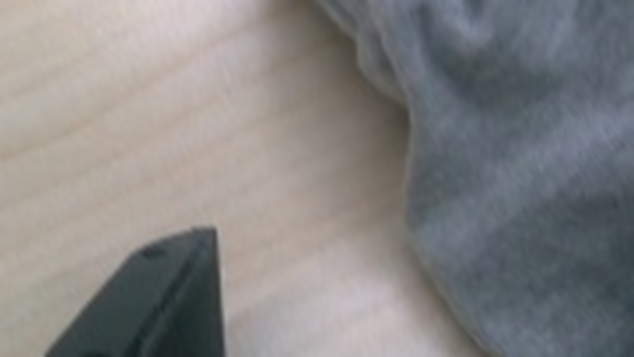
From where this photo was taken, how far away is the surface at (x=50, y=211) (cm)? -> 12.7 cm.
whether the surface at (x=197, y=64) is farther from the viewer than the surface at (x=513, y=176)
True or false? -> True.
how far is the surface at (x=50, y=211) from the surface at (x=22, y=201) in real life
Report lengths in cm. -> 0.5 cm.
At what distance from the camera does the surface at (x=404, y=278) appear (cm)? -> 12.1 cm.
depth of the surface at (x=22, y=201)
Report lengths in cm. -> 12.8 cm.
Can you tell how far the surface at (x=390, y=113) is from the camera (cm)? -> 14.0 cm.
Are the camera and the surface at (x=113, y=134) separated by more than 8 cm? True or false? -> True.
